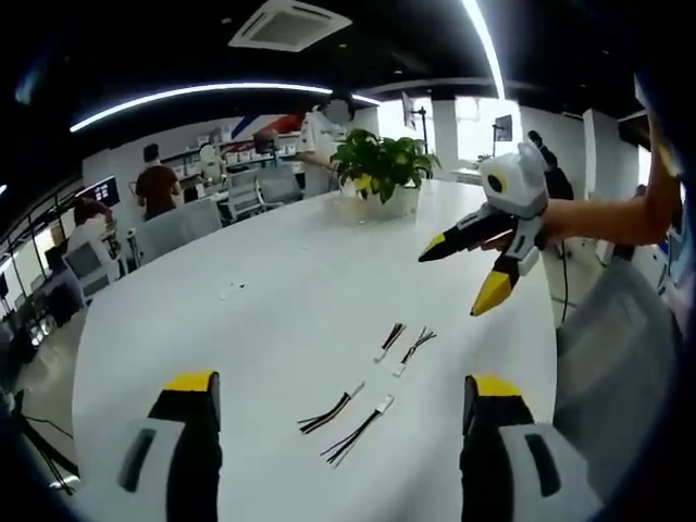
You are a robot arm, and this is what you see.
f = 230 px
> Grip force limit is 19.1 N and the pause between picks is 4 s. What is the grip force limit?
19.1 N
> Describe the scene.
A large white table stands in a busy office, with a leafy green plant and some short bundles of wires on it. A person's arm reaches in from the right with a white, black and yellow gripper. Other people, chairs and shelves are in the background under a dark ceiling with strip lights.
> Guess how far the table at x=272, y=294 is from the lens. Measure in meters.
roughly 0.43 meters
> I want to know how far the surface at x=319, y=143 is from the camera. Measure in meters.
roughly 1.31 meters
> Straight-line distance, the surface at x=319, y=143 to the table at x=272, y=294, in meters?
roughly 1.22 meters
> How far is the surface at x=455, y=95 from where the picture was taken, in meters?
roughly 3.91 meters
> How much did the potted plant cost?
The photo can't show what the plant cost, so I can't tell.
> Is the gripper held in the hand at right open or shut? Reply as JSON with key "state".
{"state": "open"}
